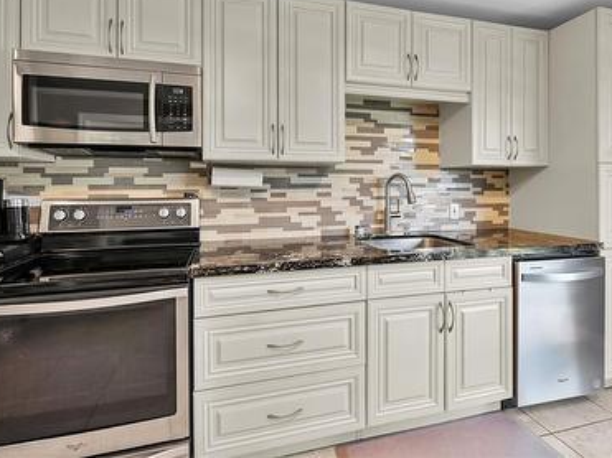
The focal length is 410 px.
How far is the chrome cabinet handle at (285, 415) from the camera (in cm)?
182.2
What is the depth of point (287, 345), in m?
1.82
